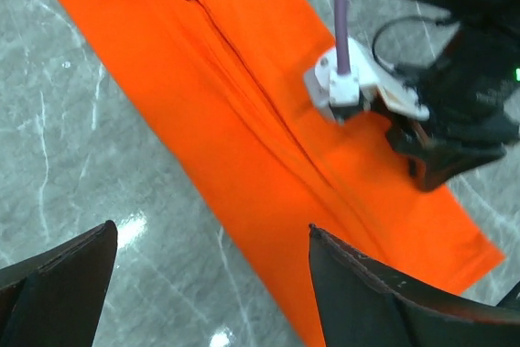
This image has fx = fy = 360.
Q1. Estimate how far from the lens the orange cloth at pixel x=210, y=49 is.
A1. 34.5 centimetres

Q2. Does the orange cloth appear on the right-hand side relative to the gripper?
A2. No

